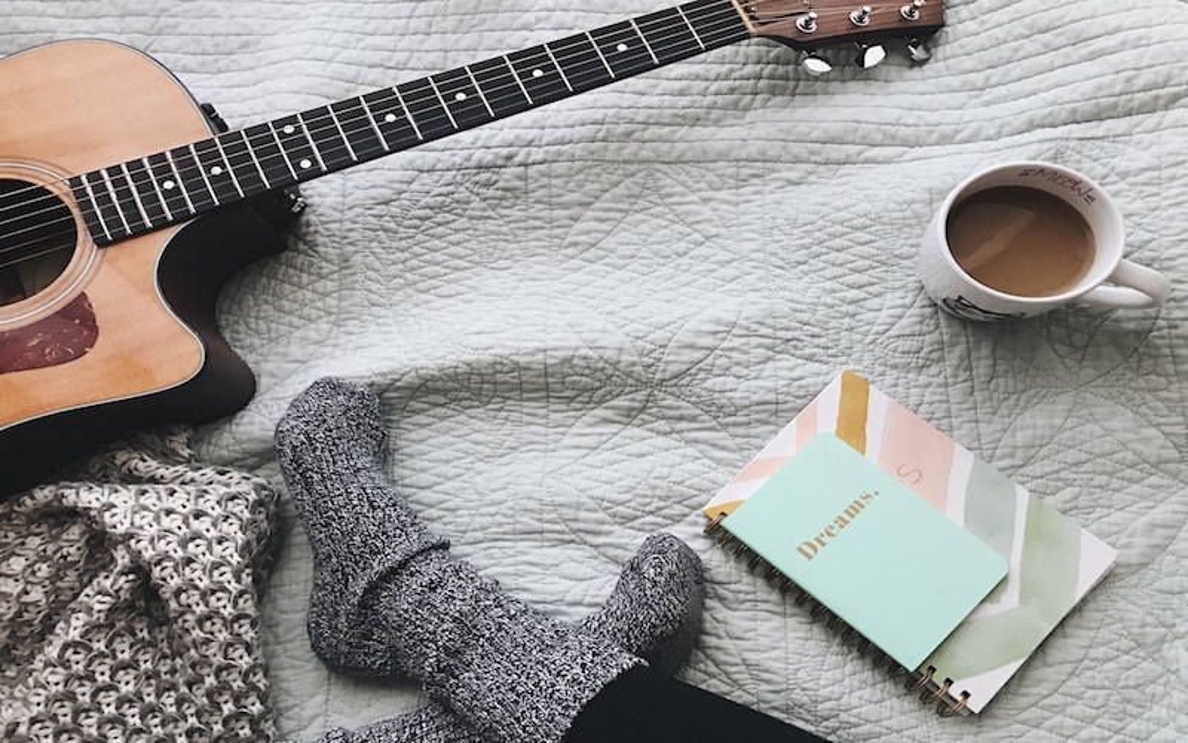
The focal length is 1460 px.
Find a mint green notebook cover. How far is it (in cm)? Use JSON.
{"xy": [867, 549], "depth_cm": 92.8}
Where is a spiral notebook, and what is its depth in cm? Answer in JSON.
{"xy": [970, 505], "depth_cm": 93.5}
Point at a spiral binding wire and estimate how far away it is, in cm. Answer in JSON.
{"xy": [850, 633], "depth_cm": 91.9}
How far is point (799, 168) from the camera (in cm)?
100.2
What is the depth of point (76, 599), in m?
0.910
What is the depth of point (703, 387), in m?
0.962
